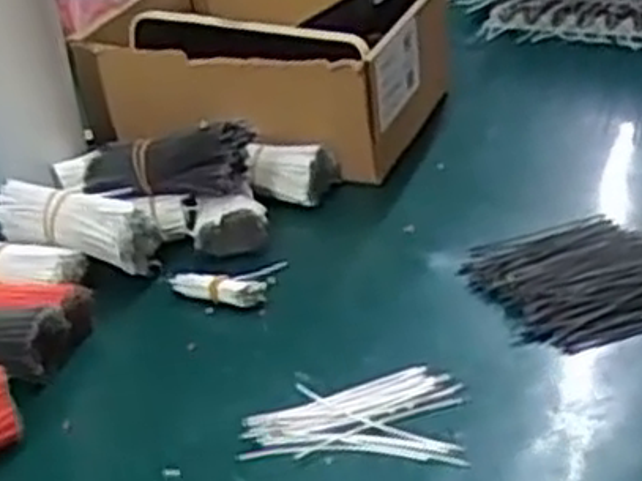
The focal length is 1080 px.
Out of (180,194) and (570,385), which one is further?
(180,194)

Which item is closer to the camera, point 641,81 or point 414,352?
point 414,352

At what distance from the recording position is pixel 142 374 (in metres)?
0.524

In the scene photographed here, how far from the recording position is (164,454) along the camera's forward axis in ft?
1.540

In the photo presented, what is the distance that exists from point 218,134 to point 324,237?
0.086 m

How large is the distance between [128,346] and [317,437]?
0.129 m

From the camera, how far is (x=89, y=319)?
554 millimetres

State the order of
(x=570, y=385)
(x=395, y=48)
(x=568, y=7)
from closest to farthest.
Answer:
(x=570, y=385) → (x=395, y=48) → (x=568, y=7)

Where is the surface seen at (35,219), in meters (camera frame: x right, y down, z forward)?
(-0.157, -0.011, 0.592)

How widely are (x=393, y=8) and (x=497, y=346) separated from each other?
0.311m

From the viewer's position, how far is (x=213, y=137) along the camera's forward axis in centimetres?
60.0

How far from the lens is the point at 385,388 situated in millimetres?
490

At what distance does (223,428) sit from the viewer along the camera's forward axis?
481 mm

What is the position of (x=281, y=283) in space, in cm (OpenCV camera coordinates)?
(-2.1, 2.3, 58.5)

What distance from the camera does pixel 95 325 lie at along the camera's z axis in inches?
22.20

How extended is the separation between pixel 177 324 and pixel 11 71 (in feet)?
0.823

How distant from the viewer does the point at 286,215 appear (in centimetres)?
64.2

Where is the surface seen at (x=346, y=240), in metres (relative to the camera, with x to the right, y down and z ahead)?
(0.015, 0.000, 0.624)

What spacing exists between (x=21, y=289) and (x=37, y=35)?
0.209m

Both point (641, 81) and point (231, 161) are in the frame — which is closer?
point (231, 161)

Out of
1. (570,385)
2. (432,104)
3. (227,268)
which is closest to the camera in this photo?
(570,385)

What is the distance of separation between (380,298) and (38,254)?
185mm

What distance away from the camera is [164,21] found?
68.1 cm
